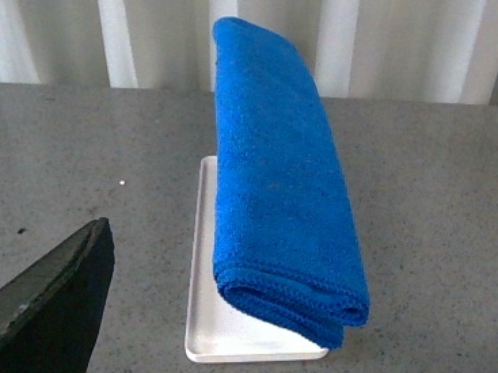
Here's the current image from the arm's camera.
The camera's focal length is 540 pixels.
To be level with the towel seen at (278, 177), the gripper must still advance 210 millimetres.
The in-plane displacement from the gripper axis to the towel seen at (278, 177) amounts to 8 millimetres left and 132 millimetres down.
